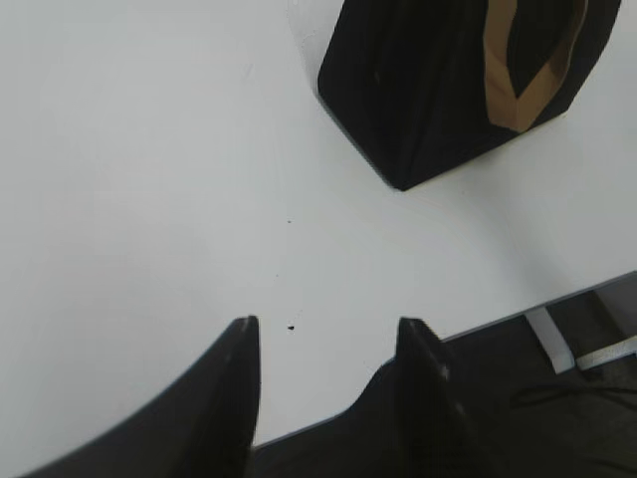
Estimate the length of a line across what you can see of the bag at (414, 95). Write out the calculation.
True span: about 26.6 cm
Endpoints: (320, 95), (575, 95)
Span in the image = 575 - 320 = 255 px
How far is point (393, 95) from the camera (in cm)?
41.6
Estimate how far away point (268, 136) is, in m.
0.472
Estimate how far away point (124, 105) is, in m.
0.468
